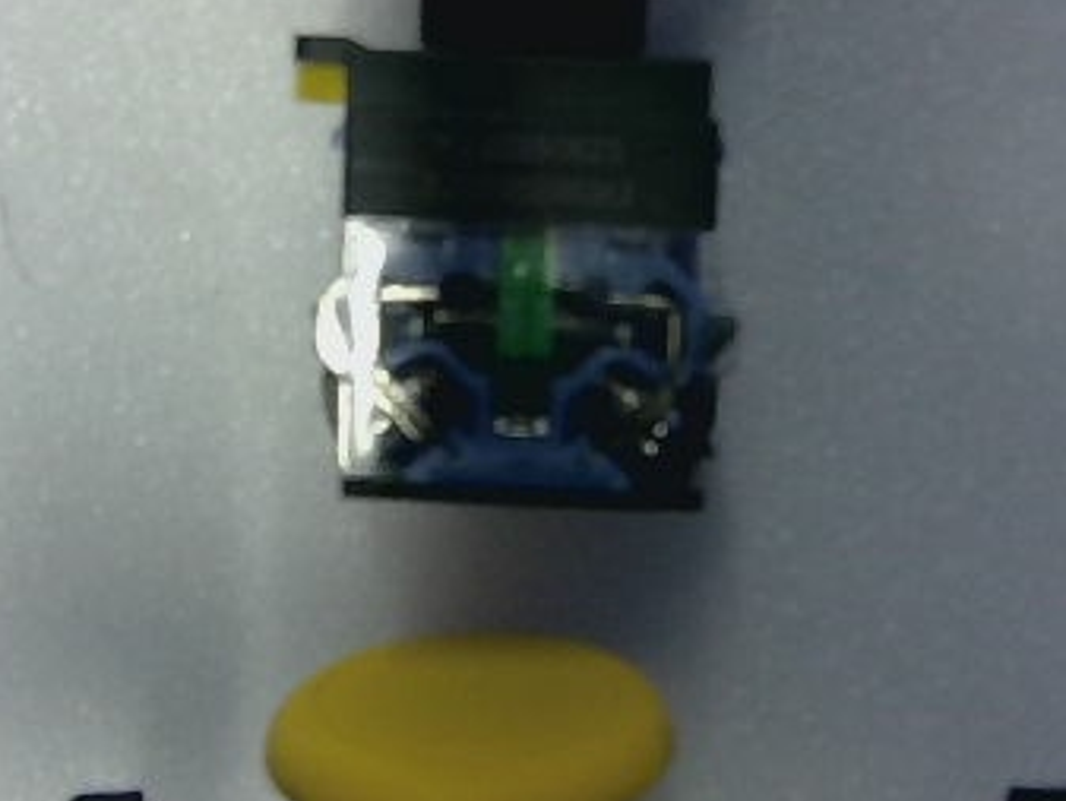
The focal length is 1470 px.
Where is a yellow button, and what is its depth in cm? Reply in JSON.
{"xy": [438, 739], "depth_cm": 13.8}
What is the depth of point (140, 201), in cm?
15.8
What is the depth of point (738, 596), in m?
0.160
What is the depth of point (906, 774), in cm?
16.1
